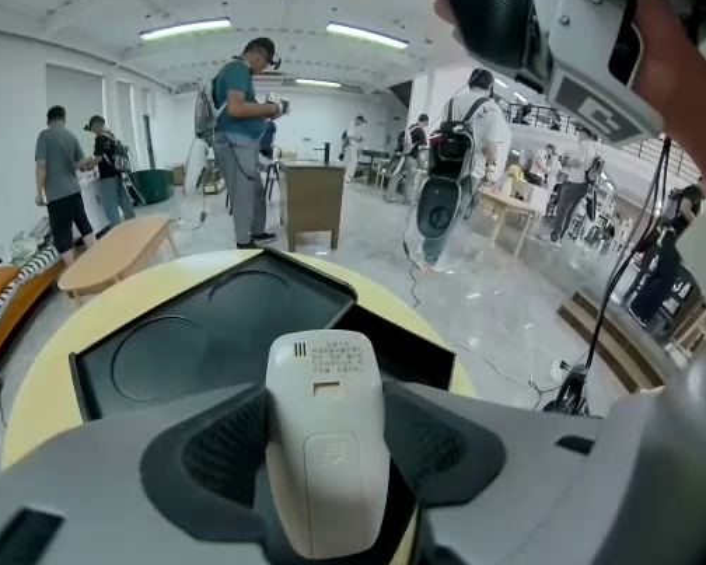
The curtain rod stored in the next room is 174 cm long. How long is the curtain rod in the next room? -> 174 cm
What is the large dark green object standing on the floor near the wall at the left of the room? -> A round tub or bin
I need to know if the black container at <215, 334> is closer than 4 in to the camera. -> No
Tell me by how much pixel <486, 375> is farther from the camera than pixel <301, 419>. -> 41.1 in
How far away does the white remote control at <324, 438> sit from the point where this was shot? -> 3.1 in
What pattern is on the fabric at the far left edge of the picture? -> It has black and white stripes.
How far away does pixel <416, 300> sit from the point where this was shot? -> 63.6 in
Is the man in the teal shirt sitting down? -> No, he is standing.
